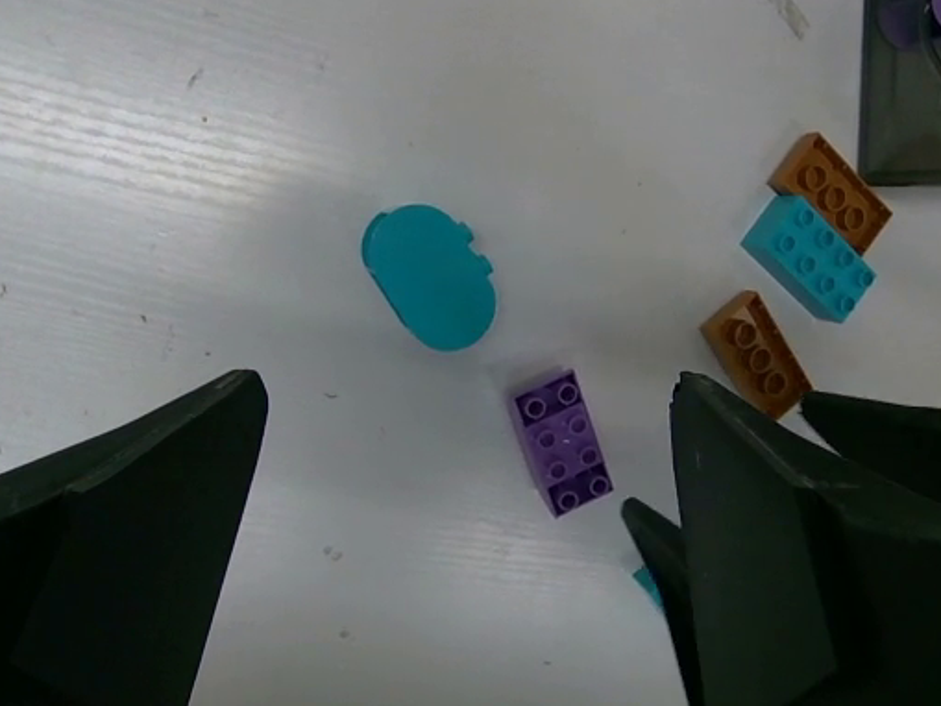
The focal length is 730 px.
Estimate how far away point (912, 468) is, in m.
0.231
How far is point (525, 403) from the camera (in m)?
0.321
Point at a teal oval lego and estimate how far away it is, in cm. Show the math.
Location: (424, 265)
Opposite edges: (394, 211), (476, 340)
Size in the image = √((476 - 394)² + (340 - 211)²) = 153 px
Real size ≈ 6.2 cm
Depth = focal length · real size / size in the image = 730 · 6.2 / 153 = 29.6 cm
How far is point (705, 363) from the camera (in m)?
0.366
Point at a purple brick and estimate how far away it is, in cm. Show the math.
Location: (555, 427)
Opposite edges: (538, 383), (581, 505)
Size in the image = √((581 - 538)² + (505 - 383)²) = 129 px
Real size ≈ 6.1 cm
Depth = focal length · real size / size in the image = 730 · 6.1 / 129 = 34.5 cm
